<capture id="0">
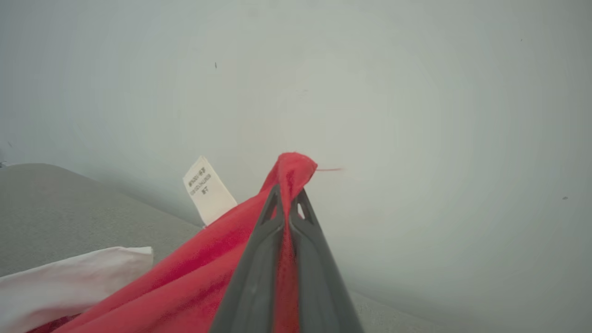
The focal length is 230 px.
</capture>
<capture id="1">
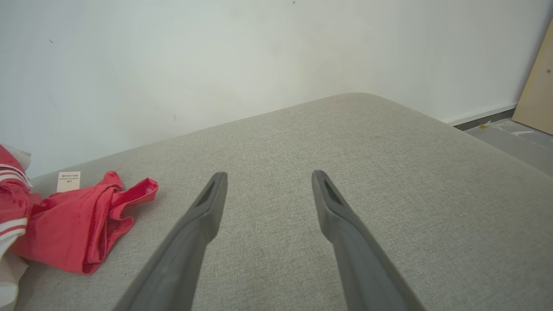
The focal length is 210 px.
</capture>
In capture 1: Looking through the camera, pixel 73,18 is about 43 cm away.
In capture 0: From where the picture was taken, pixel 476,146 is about 30 cm away.
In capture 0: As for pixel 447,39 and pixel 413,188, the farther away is pixel 413,188.
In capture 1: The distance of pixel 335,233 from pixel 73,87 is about 70 cm.
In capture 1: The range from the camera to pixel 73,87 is 49 cm.
